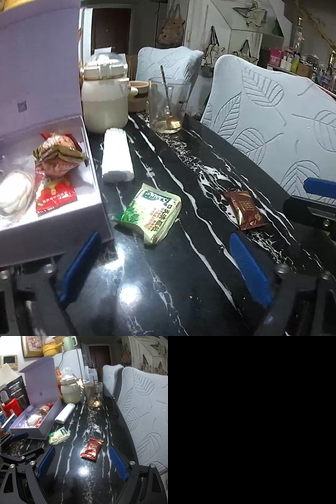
Is it more than 60 cm from the camera to the white wrapped roll at 119,155? True or false? False.
Is it more than 20 cm from the camera to the open lavender box at 29,244? True or false? False.
Is it more than 50 cm from the camera to the spoon at 168,105? True or false? False.
Is it more than 9.7 cm from the camera to the black marble table at 193,276? True or false? True.
Is it more than 70 cm from the camera to the cream lidded jar at 104,103? True or false? False.
Is it more than 11 cm from the camera to the green packet at 150,213? True or false? True.
When you look at this photo, can you tell me which of the two, the surface at 189,132 or the surface at 28,80, is positioned farther away from the camera that took it? surface at 189,132
